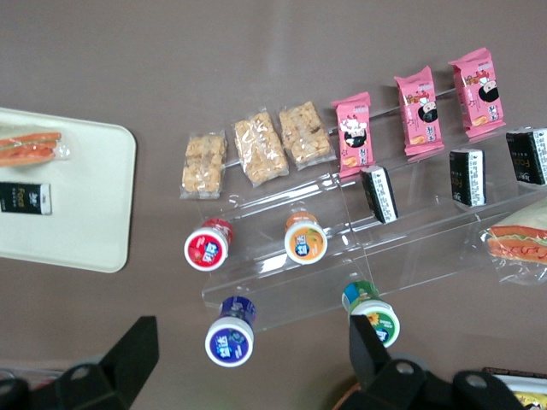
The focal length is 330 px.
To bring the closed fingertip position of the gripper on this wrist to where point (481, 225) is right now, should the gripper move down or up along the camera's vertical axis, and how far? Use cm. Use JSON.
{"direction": "up", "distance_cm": 2.6}

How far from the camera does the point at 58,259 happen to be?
0.605 meters

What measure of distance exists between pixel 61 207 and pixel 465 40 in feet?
2.472

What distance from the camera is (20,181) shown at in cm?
58.5

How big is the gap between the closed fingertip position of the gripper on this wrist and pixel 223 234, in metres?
0.304

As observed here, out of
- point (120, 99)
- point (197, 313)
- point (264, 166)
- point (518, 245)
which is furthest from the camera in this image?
point (197, 313)

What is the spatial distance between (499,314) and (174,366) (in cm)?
62.7

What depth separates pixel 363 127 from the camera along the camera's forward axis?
0.497m

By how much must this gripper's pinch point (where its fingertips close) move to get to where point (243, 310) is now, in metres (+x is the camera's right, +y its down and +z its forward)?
(-0.034, 0.080, 0.264)

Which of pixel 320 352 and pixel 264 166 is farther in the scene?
pixel 320 352

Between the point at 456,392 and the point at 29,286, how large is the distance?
0.748m

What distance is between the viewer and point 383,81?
0.549 metres

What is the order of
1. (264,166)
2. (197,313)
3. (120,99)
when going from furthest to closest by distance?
(197,313), (120,99), (264,166)

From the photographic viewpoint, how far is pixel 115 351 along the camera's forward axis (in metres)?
0.109

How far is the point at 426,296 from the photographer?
0.609 metres

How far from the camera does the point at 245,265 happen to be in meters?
0.598

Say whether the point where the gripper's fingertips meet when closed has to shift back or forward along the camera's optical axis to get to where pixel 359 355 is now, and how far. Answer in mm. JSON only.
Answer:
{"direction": "back", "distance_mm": 35}

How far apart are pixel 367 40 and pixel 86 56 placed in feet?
1.549

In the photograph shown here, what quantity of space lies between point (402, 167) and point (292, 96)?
225 millimetres

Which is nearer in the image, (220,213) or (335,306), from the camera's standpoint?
(335,306)

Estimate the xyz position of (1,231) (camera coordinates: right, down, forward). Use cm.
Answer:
(-50.7, 4.7, 59.9)

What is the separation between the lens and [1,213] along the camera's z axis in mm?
593

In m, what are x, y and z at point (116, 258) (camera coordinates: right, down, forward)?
(-0.296, 0.097, 0.603)

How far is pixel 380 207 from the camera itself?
17.31 inches

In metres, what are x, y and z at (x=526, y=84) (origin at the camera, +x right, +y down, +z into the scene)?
(0.415, -0.202, 0.544)

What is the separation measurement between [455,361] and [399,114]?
0.481 m
